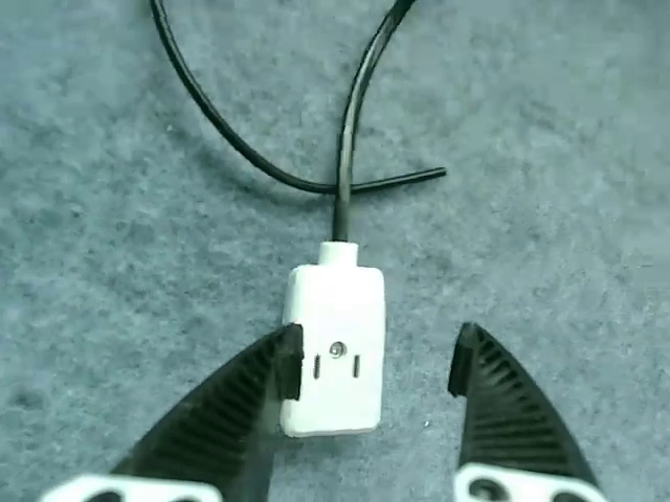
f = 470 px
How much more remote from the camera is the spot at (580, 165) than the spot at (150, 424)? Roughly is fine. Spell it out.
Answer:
two inches
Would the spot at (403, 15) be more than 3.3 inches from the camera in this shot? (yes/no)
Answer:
yes
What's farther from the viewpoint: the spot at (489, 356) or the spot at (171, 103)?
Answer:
the spot at (171, 103)
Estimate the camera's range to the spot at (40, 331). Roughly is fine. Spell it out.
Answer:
five inches
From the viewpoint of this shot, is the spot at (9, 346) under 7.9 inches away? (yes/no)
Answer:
yes
